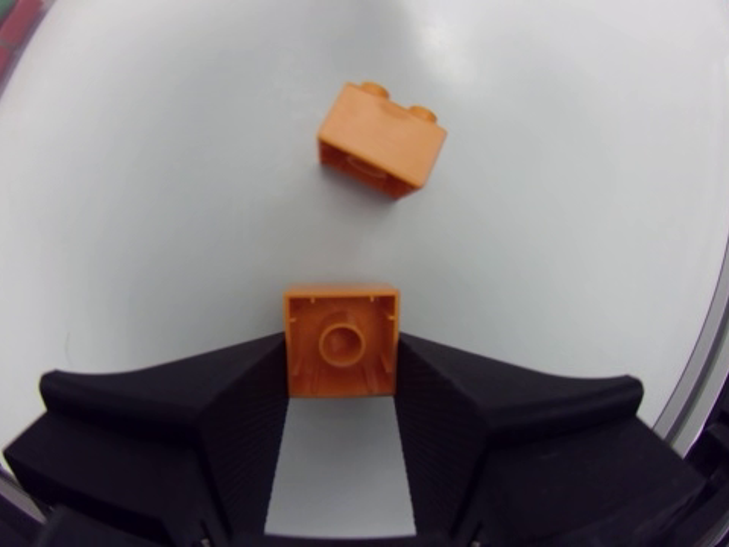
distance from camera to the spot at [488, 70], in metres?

About 0.117 metres.

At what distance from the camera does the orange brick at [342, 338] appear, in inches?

About 3.8 inches.

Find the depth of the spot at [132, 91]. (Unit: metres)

About 0.103 metres.

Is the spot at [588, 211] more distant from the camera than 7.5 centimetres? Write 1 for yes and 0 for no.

1

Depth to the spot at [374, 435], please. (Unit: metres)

About 0.128 metres.

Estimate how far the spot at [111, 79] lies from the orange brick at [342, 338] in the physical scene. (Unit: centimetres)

About 14.3 centimetres.

